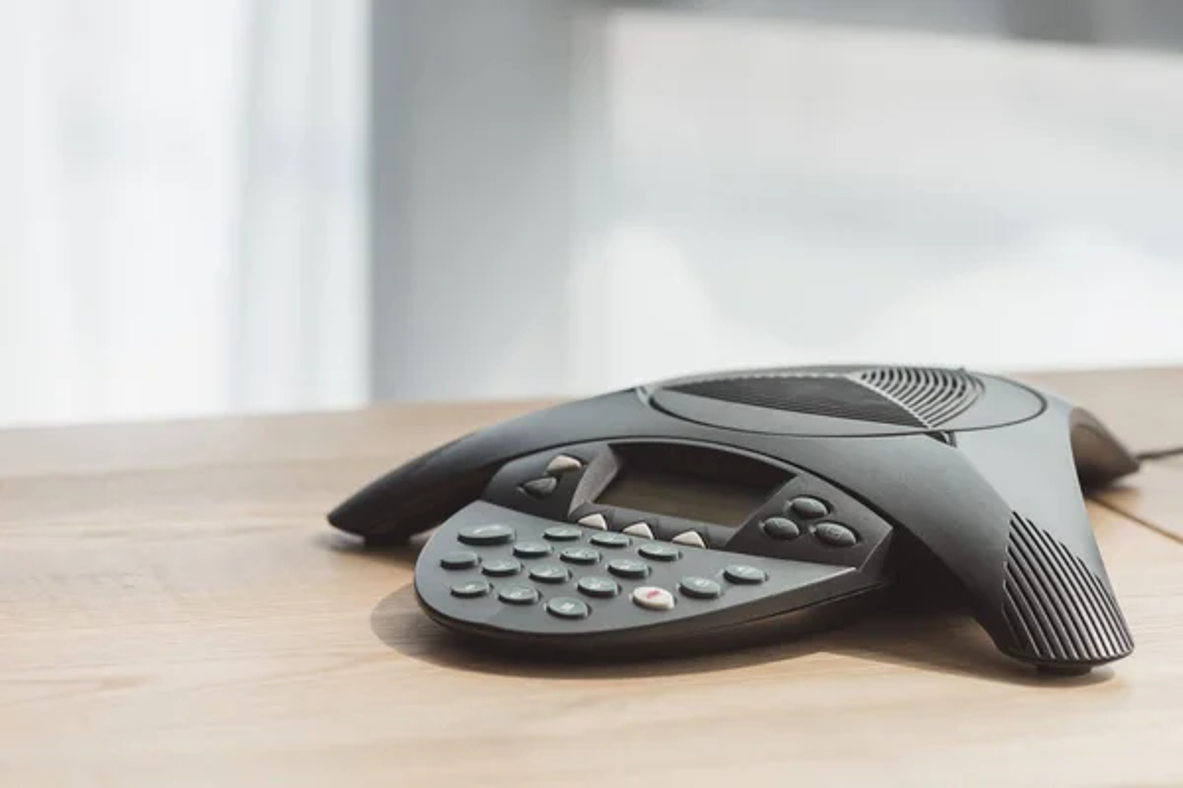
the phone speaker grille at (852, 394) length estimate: 5 inches
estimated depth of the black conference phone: 37 inches
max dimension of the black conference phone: 13 inches
